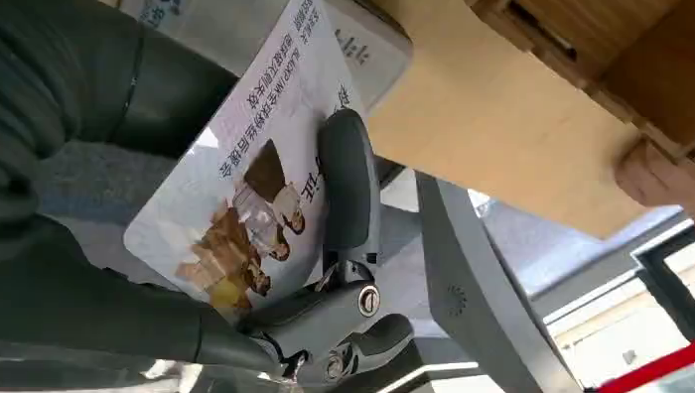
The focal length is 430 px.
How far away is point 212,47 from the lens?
6.79 inches

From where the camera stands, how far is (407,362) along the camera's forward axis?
2935 millimetres

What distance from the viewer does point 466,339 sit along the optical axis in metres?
1.150

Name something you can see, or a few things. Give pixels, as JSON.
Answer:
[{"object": "card", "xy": [258, 187]}]

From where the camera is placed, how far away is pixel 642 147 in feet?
1.311
